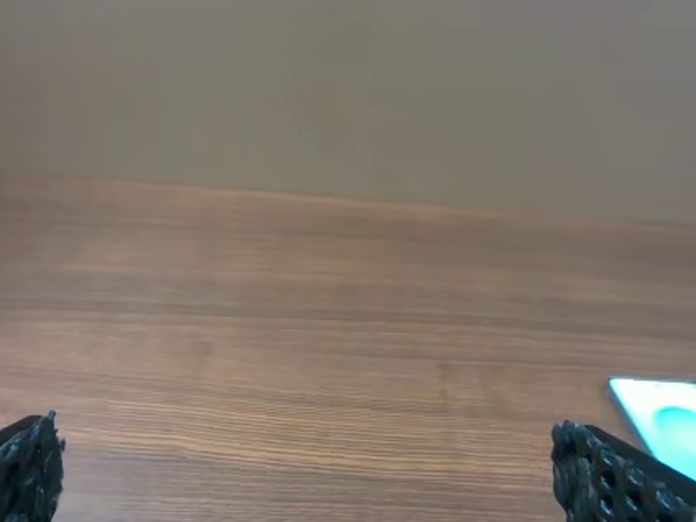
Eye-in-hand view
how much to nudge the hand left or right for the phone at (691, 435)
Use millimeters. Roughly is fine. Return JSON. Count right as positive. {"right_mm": 235}
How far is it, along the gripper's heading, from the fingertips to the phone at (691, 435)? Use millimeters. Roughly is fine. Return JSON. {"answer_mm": 178}
